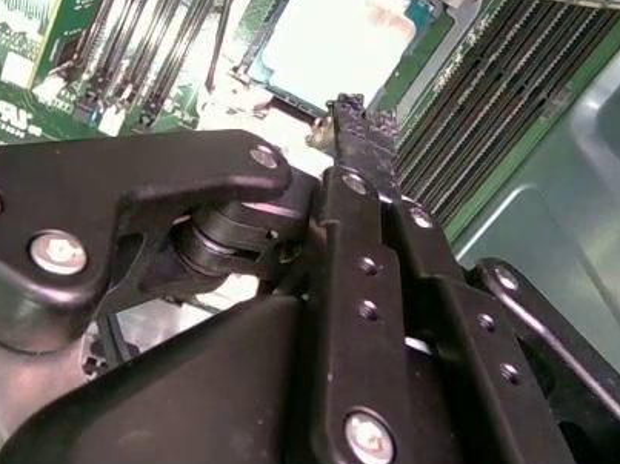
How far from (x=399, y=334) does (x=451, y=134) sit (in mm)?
164

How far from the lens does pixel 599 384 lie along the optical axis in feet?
0.335

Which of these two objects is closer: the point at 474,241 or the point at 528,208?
the point at 528,208

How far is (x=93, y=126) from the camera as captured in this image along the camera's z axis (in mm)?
232

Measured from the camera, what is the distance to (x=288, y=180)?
0.115 m

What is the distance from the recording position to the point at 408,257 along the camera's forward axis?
0.113m

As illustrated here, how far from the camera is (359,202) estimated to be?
0.376ft

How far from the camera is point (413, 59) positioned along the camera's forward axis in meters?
0.217

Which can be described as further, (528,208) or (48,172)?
(528,208)

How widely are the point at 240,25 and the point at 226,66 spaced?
16mm

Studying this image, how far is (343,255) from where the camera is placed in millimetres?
94

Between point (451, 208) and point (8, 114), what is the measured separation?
17.9cm

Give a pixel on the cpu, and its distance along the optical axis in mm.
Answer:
[337, 31], 203 mm

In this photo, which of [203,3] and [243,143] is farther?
[203,3]

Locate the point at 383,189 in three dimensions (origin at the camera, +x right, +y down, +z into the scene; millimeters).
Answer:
(16, -9, 132)

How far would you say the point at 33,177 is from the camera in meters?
0.078

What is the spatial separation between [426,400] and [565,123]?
17.8cm

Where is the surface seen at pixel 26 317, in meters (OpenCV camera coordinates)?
(-0.031, 0.009, 0.066)
